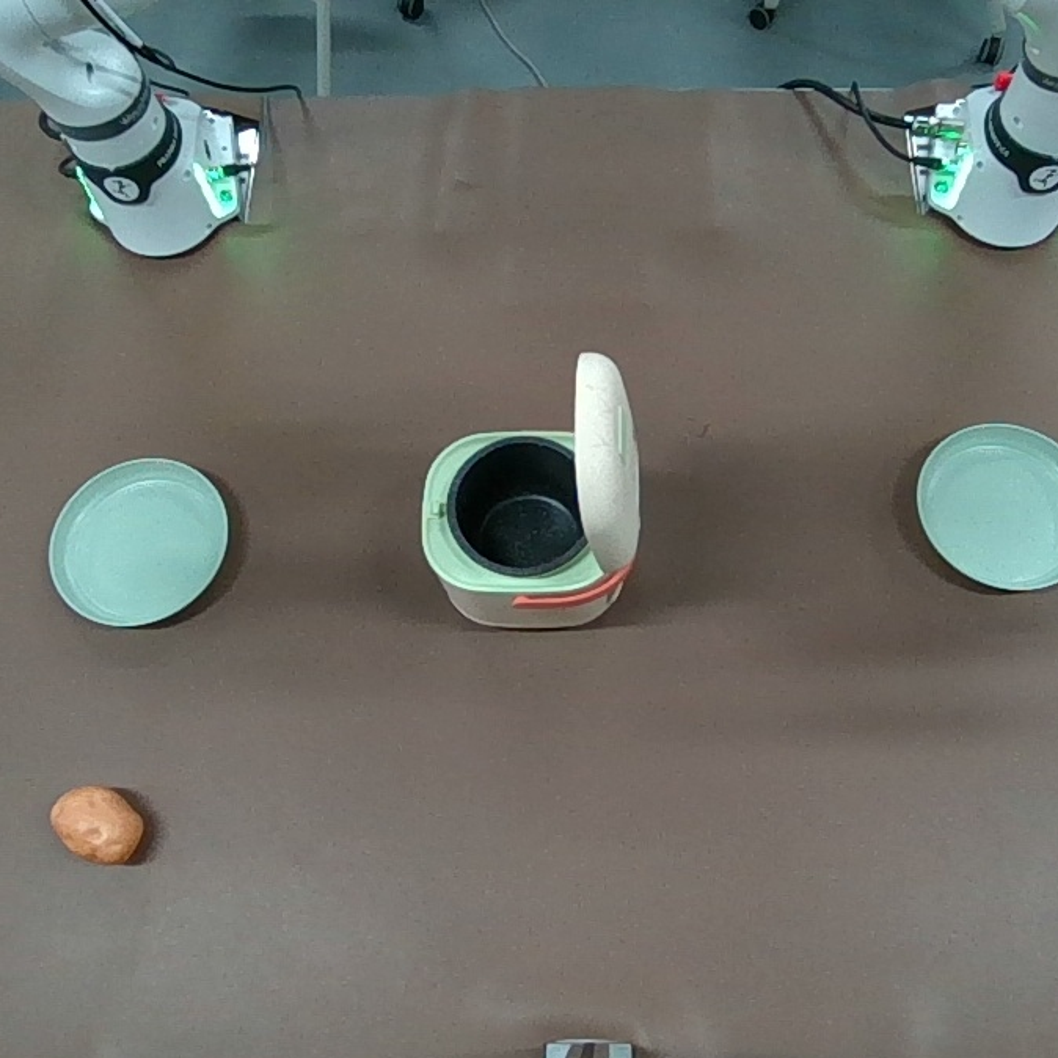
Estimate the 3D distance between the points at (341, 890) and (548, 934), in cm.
21.1
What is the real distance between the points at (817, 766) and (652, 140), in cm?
82.0
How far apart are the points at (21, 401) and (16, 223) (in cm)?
26.1
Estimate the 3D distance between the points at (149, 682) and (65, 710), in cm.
9.1
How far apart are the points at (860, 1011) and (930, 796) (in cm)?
21.8
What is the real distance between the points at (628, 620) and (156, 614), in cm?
51.3
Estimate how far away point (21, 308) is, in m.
1.272
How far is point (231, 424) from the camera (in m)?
1.215
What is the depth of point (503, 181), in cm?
131.1
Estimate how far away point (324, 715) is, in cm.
109.2
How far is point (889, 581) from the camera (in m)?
1.124
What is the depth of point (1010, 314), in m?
1.243
